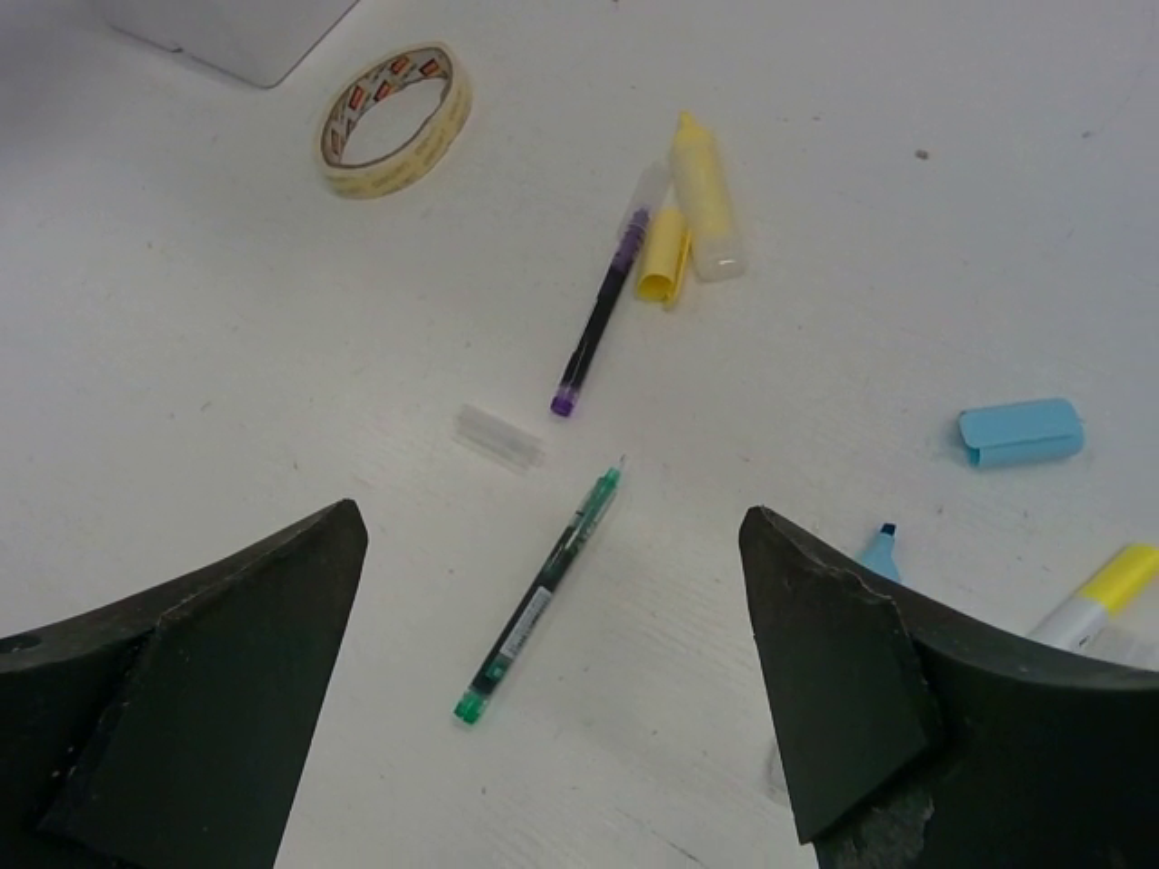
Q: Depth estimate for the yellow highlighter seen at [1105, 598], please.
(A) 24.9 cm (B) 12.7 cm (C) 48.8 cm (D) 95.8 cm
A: A
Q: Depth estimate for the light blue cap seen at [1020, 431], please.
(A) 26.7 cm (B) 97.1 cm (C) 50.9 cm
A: A
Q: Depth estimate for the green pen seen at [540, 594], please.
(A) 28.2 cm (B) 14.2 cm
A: A
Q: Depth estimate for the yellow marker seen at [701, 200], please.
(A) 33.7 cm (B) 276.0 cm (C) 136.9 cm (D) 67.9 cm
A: A
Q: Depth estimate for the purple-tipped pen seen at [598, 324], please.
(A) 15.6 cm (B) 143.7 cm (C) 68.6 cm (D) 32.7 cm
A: D
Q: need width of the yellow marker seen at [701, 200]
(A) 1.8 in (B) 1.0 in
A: B
